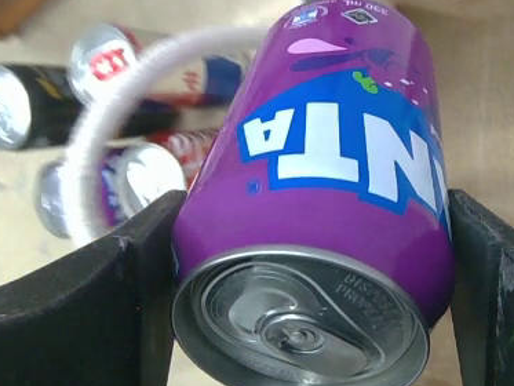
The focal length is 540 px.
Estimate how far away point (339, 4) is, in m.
0.171
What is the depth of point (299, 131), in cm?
11.6
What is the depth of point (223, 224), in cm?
10.4
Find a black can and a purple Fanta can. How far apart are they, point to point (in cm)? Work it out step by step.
Black can: at (28, 109), depth ≈ 32.7 cm
Purple Fanta can: at (313, 248), depth ≈ 9.6 cm
Offset in the image plane ≈ 18.1 cm
Depth offset = 32.7 - 9.6 = 23.1 cm
Distance = sqrt(offset in the image plane^2 + depth offset^2) = sqrt(18.1^2 + 23.1^2) = 29.3 cm
